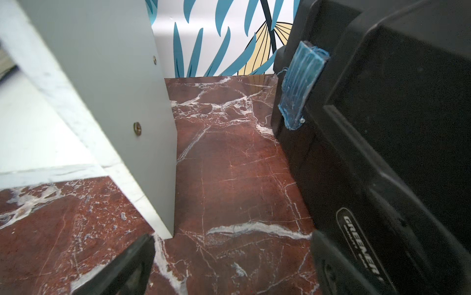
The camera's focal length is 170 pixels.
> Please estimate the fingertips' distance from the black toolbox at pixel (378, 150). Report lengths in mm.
101mm
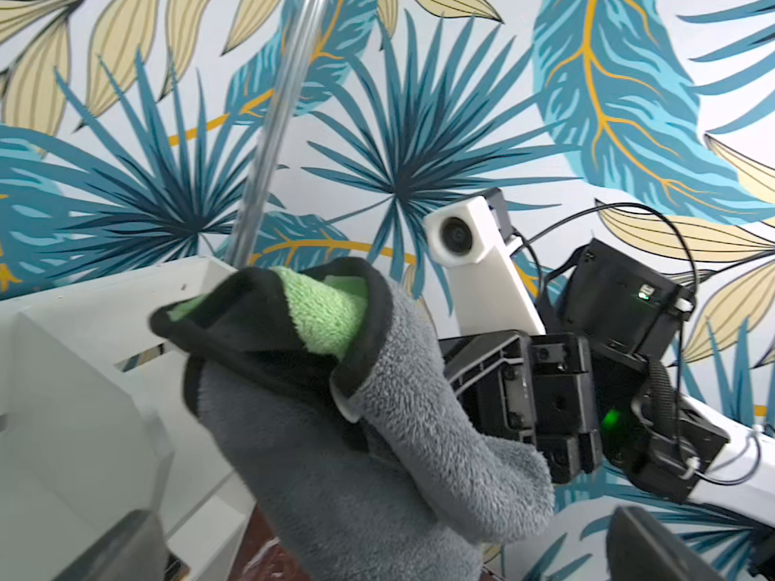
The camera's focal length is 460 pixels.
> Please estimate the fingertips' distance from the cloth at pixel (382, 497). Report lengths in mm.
89mm
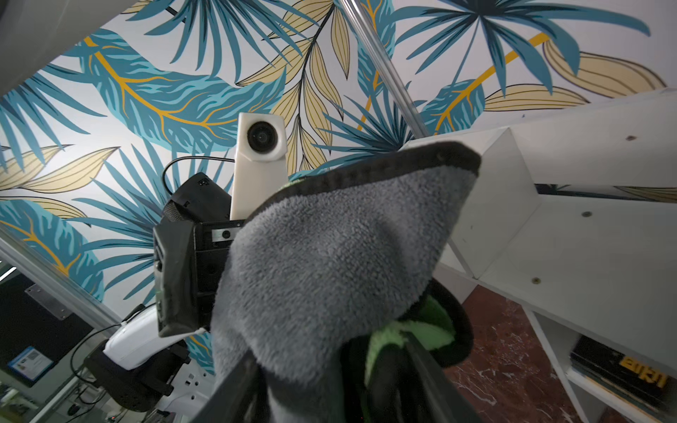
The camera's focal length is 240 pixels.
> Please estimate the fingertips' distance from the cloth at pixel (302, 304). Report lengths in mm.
37mm
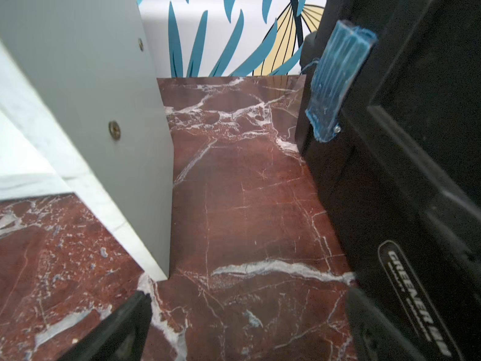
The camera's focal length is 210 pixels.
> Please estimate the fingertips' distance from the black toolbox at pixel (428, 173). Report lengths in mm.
98mm
